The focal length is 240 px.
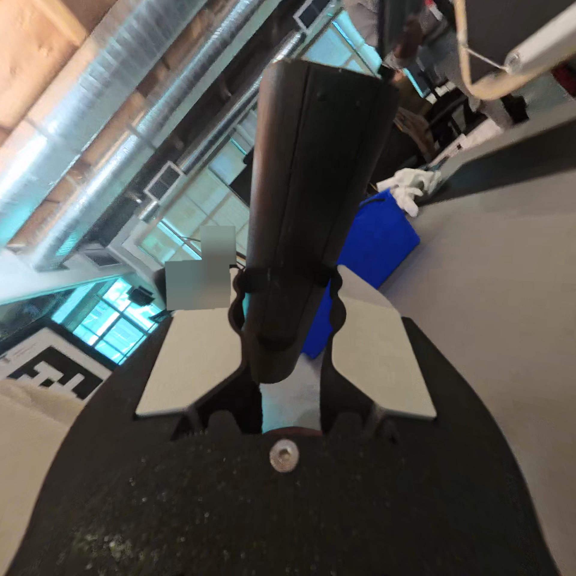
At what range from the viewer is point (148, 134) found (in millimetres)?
2903

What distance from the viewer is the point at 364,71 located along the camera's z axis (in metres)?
4.999

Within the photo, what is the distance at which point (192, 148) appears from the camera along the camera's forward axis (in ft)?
13.765

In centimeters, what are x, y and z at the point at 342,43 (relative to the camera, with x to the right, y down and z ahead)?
(109.7, -491.0, 484.4)

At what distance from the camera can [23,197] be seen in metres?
2.328

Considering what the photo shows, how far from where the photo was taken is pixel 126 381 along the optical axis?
0.067m

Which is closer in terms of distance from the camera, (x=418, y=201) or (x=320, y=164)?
(x=320, y=164)

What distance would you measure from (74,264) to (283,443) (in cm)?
489.4

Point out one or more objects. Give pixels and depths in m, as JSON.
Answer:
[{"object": "blue bin", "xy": [380, 243], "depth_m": 0.381}, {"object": "white glove", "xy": [411, 187], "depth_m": 0.521}]

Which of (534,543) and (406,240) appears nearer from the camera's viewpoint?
(534,543)

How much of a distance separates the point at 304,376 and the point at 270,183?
33.8 cm

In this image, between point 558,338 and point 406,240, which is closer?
point 558,338

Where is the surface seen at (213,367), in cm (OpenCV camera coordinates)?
(-2.2, 2.3, 7.2)

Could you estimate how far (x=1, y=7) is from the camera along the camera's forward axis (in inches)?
71.29

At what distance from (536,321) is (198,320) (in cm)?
23.5

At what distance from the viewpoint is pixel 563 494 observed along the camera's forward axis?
11.6 centimetres

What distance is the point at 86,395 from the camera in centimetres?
59.8

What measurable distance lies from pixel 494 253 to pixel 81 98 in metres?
3.202
